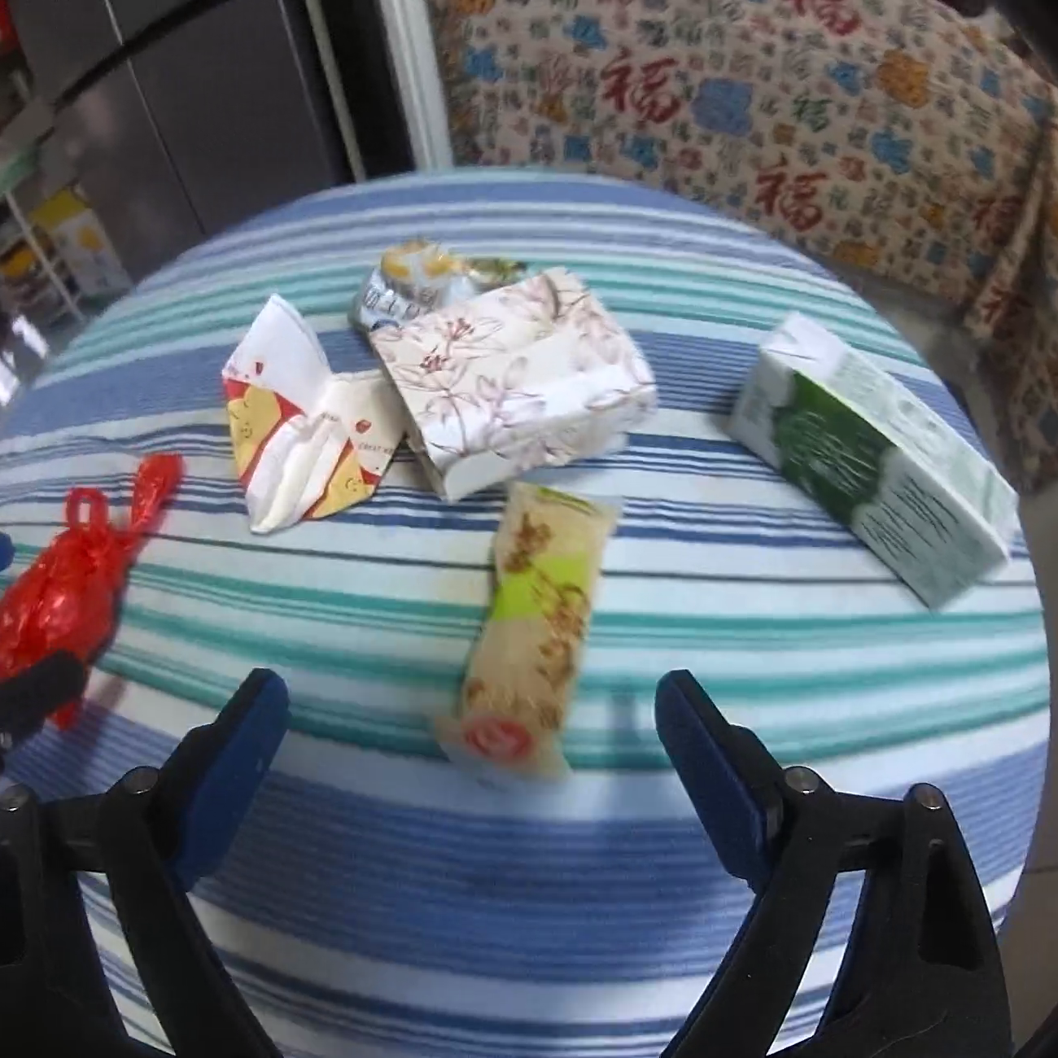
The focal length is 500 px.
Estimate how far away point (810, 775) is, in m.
0.067
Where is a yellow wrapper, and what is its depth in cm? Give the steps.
Position in the image: (535, 636)
Edges: (495, 767), (564, 492)
Span in pixels = √((564 - 495)² + (767 - 492)²) = 284 px
Physical span ≈ 8.3 cm
Distance = focal length · physical span / span in pixels = 500 · 8.3 / 284 = 14.6 cm
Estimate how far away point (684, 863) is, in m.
0.107
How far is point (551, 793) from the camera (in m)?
0.123
